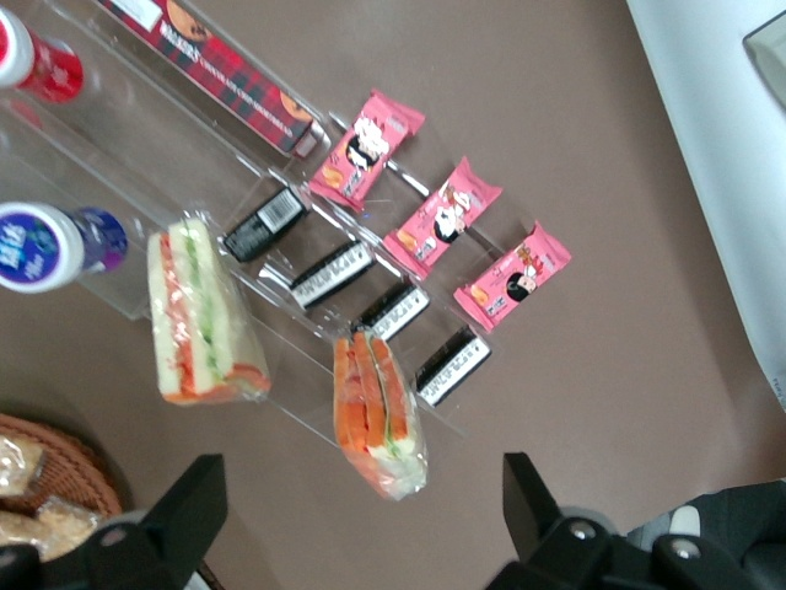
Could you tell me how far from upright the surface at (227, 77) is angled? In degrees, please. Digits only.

86

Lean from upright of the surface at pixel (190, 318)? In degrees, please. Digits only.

46

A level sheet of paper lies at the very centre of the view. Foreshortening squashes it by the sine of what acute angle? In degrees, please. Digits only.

80

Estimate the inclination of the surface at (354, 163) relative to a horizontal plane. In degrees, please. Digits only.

3

